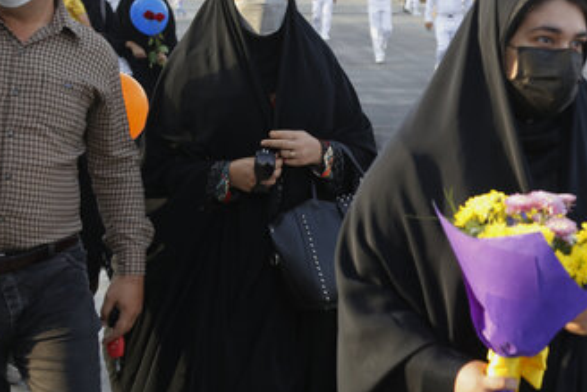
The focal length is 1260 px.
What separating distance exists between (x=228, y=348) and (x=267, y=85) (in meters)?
0.84

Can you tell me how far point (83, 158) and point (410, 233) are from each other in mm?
1602

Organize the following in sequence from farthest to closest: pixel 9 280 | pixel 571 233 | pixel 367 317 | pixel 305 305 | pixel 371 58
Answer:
1. pixel 371 58
2. pixel 305 305
3. pixel 9 280
4. pixel 367 317
5. pixel 571 233

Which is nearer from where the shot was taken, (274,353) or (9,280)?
(9,280)

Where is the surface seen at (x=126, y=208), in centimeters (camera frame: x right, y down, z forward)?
(-46, 3, 351)

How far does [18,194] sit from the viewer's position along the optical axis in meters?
3.22

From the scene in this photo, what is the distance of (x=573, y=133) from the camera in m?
2.59

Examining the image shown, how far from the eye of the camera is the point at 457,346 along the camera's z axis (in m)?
2.53

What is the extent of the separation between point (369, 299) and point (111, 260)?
1.46m

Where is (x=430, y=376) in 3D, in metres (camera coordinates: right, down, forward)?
(0.26, 0.35, 2.42)

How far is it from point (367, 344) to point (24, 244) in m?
1.07

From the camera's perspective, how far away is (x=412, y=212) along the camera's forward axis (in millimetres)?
2521

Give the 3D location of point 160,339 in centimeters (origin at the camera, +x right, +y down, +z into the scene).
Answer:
(-41, 44, 392)

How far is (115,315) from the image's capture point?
140 inches

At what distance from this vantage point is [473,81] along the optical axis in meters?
2.57

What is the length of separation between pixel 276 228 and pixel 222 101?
44 cm

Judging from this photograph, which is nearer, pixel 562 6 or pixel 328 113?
pixel 562 6

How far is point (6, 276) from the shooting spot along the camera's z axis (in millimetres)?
3203

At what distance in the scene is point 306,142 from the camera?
150 inches

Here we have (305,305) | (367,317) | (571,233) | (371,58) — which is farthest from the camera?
(371,58)

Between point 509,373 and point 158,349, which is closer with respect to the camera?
point 509,373

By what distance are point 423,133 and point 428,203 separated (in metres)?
0.16

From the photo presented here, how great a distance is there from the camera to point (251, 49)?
13.1 ft
